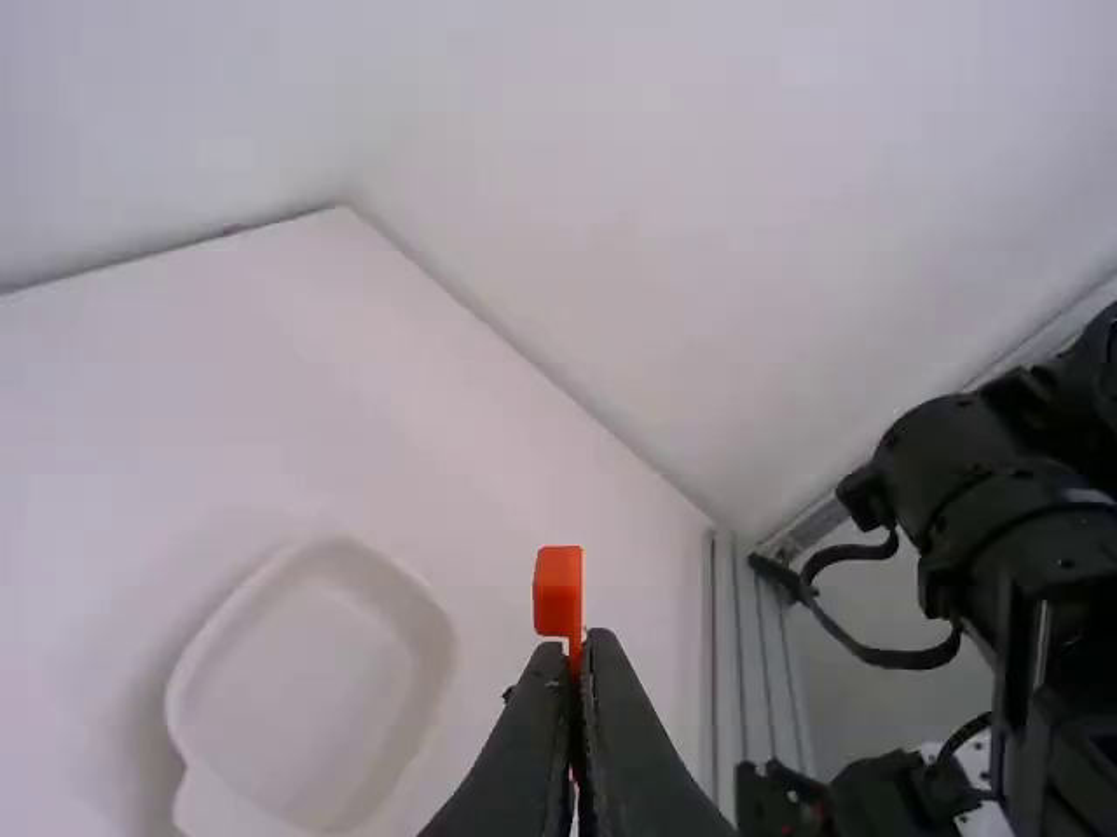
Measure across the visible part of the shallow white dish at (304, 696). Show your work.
Actual span ≈ 14.1 cm
Opposite edges: (197, 636), (400, 772)
Apparent span = √((400 − 197)² + (772 − 636)²) = 244 px
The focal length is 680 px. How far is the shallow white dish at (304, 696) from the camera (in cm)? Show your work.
Distance = focal length × actual span ÷ apparent span = 680 × 14.1 ÷ 244 = 39.3 cm
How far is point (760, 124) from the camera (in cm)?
80.8
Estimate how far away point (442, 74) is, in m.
0.849
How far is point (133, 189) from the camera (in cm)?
53.1
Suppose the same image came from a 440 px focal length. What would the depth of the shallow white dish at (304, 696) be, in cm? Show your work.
Distance = focal length × actual span ÷ apparent span = 440 × 14.1 ÷ 244 = 25.4 cm
